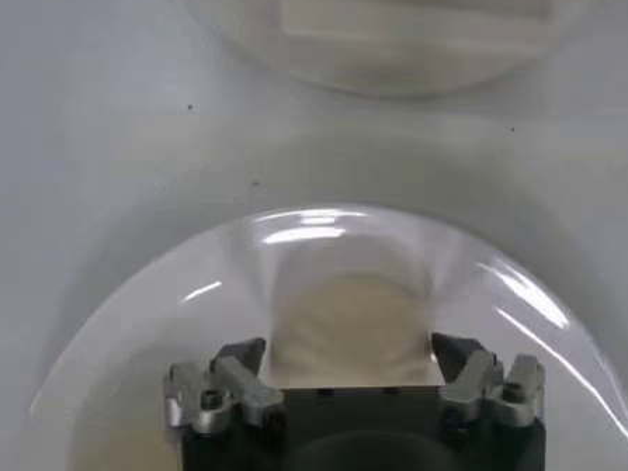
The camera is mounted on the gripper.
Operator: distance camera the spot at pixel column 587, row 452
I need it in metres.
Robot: Approximately 0.230 metres
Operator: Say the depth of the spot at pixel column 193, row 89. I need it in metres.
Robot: Approximately 0.275 metres
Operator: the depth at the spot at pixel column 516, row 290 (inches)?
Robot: Approximately 9.2 inches
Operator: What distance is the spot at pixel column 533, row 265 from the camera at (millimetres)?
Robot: Approximately 254 millimetres
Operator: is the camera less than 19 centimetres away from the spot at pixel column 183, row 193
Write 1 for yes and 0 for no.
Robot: 0
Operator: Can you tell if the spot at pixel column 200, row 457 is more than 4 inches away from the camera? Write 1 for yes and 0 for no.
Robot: 1
